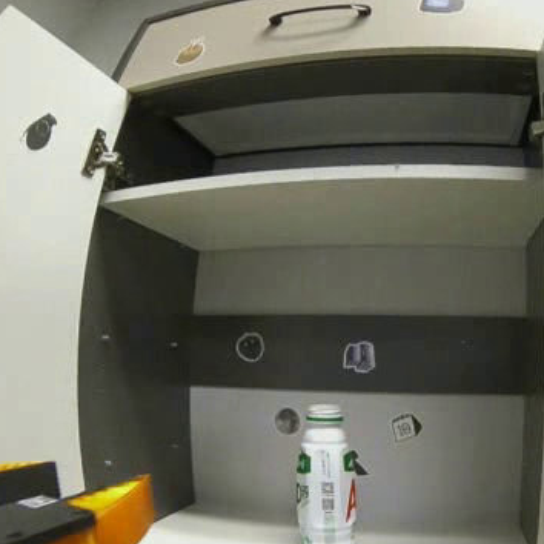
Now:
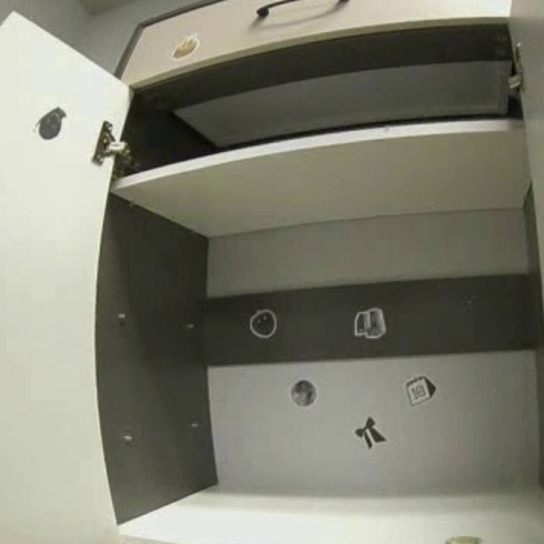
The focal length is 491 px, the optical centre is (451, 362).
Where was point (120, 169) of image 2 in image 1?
[111, 181]
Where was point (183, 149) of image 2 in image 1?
[179, 160]
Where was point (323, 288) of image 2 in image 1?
[314, 314]
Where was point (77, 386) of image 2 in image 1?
[58, 414]
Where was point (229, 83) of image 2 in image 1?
[233, 95]
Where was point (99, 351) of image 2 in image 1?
[81, 376]
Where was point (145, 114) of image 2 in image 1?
[142, 120]
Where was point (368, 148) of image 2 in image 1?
[376, 184]
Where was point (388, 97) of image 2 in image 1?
[399, 121]
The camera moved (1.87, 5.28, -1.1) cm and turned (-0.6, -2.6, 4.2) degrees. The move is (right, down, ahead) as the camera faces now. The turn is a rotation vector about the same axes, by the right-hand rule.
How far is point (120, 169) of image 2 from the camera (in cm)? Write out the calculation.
Same point in image 1: (111, 181)
Lens distortion: too large to triangulate
Depth by eye ≈ 44.0 cm
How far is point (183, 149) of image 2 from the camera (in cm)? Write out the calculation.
Same point in image 1: (179, 160)
Lens distortion: too large to triangulate
Depth by eye ≈ 57.4 cm
